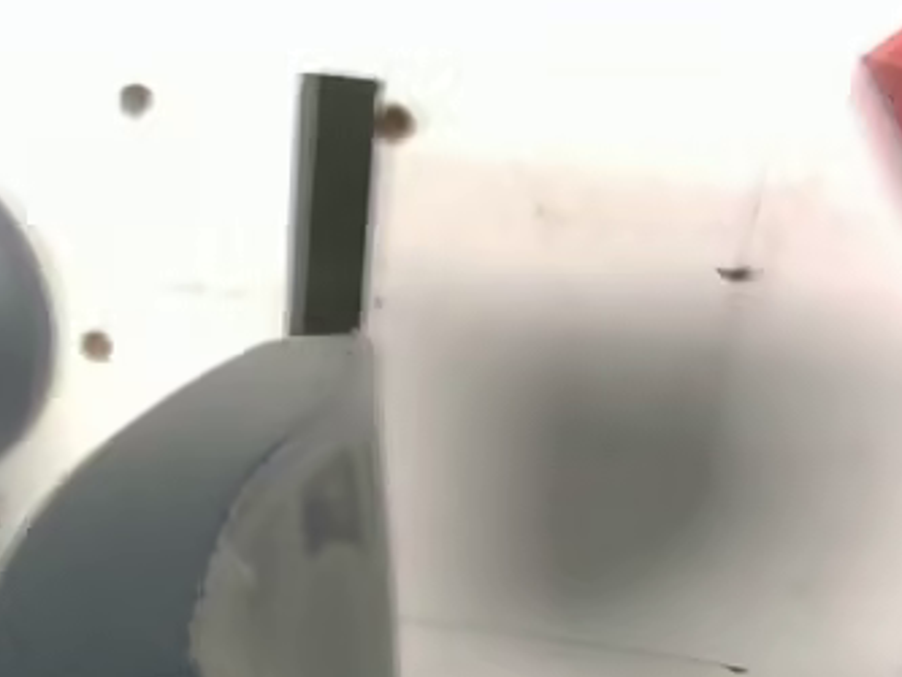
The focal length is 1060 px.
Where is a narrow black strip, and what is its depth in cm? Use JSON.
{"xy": [334, 115], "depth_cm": 25.5}
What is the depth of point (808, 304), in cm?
26.1
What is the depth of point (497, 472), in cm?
29.1
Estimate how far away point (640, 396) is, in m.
0.276
